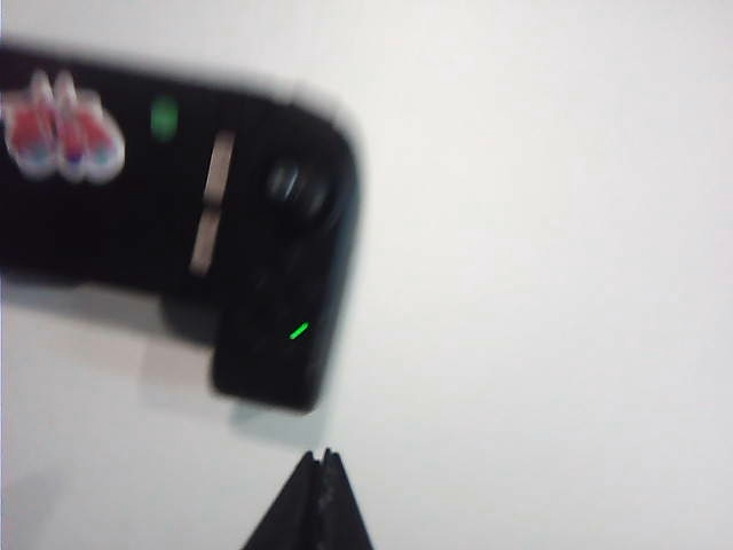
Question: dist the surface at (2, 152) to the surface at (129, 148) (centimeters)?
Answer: 4.9

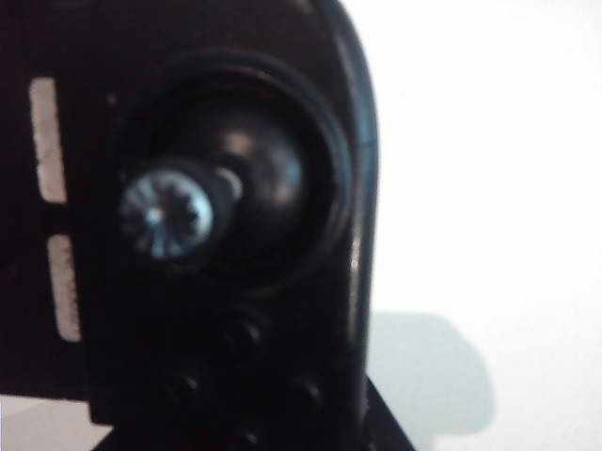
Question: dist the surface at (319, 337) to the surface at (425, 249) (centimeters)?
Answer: 4.3

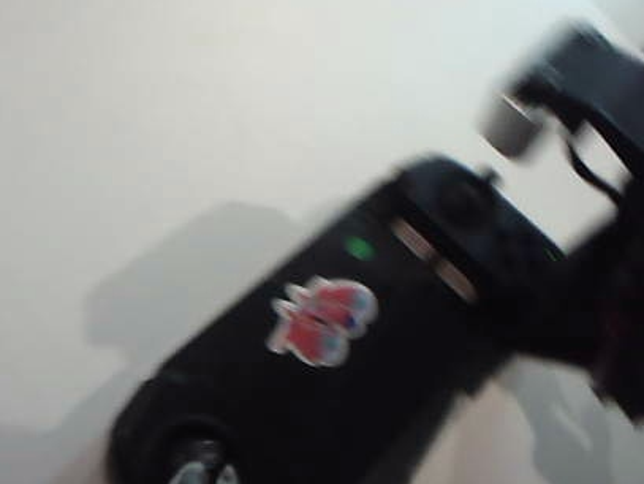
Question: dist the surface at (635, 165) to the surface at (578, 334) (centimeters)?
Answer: 6.9

